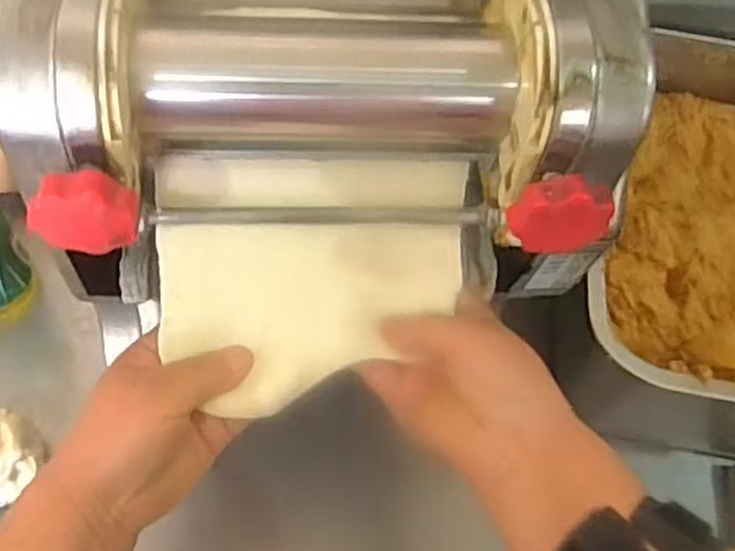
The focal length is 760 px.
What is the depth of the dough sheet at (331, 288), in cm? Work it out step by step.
Opposite edges: (160, 283), (462, 283)
Physical size ≈ 16.0 cm
Apparent size = 462 − 160 = 302 px
Distance from the camera = focal length × physical size ÷ apparent size = 760 × 16.0 ÷ 302 = 40.3 cm
